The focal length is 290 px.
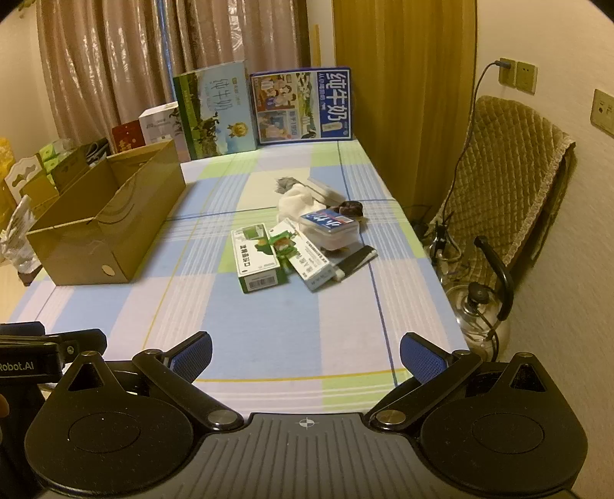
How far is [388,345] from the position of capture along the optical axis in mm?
303

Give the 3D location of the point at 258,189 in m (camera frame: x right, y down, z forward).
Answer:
(-0.105, -0.166, 0.605)

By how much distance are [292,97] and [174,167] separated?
15.13 inches

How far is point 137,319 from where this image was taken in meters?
0.352

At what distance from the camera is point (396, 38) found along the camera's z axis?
65.5 centimetres

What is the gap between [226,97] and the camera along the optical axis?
2.190ft

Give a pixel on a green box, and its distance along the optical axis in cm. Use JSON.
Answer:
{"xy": [258, 259], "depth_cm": 38.2}

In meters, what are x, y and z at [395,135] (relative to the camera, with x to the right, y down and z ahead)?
(0.304, -0.449, 0.886)

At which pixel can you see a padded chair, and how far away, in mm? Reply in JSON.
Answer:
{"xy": [510, 180], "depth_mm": 623}

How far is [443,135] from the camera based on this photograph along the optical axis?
35.23 inches

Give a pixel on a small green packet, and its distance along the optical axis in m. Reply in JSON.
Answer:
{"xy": [283, 243], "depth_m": 0.391}

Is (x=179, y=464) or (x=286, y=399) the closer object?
(x=179, y=464)

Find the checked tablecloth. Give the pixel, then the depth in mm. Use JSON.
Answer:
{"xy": [269, 330], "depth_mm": 333}

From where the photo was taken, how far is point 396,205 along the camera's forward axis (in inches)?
20.59

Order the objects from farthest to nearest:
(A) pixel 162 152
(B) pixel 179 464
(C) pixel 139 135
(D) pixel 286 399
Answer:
(C) pixel 139 135, (A) pixel 162 152, (D) pixel 286 399, (B) pixel 179 464

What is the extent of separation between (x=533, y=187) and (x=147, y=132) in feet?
3.526

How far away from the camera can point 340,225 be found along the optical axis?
386 mm

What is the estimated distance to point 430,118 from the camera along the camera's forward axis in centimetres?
85.0

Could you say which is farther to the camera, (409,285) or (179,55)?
(179,55)

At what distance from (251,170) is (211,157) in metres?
0.201

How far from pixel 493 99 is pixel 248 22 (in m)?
1.330

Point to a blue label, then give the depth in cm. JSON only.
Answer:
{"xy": [331, 227], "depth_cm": 38.5}
